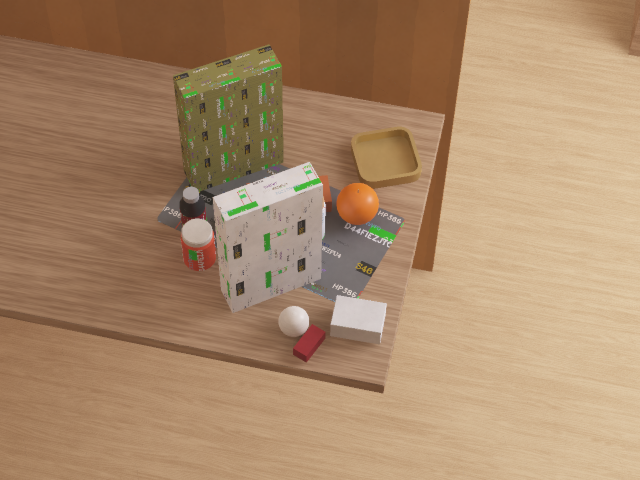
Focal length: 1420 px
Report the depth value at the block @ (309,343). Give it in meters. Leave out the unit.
2.59
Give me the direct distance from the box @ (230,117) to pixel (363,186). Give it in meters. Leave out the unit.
0.29
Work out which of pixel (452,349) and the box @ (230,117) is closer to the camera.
box @ (230,117)
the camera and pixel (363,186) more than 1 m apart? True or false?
True.
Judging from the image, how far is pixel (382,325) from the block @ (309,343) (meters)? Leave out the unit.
0.14
